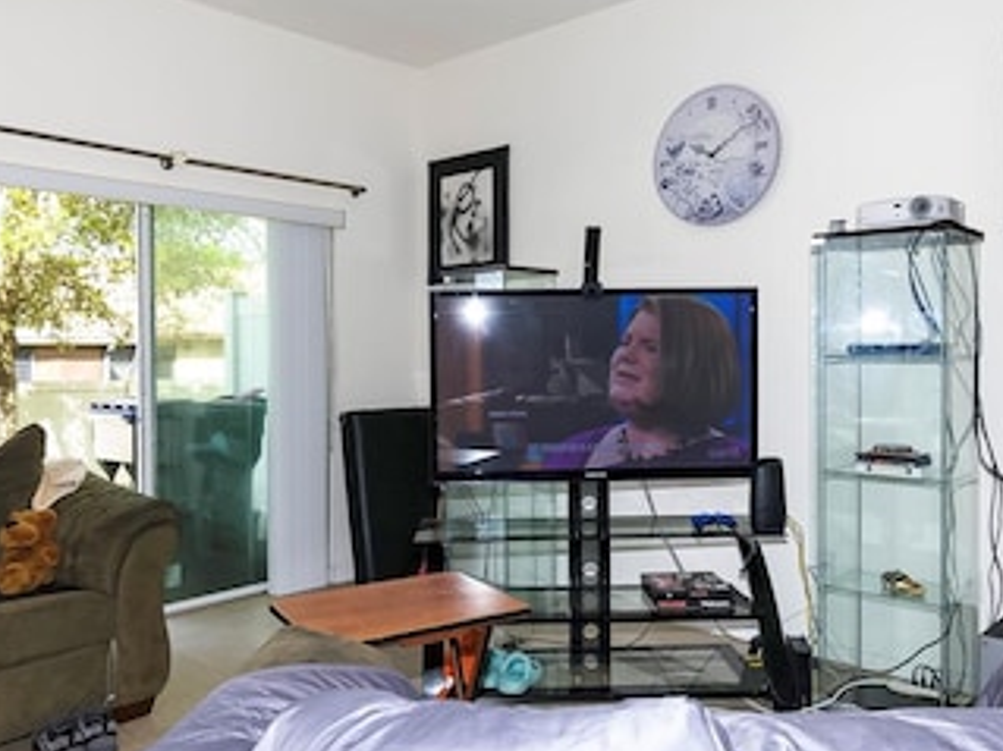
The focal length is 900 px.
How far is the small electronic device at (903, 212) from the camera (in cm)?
278.6
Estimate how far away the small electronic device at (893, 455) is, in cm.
299.0
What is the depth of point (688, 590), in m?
3.023
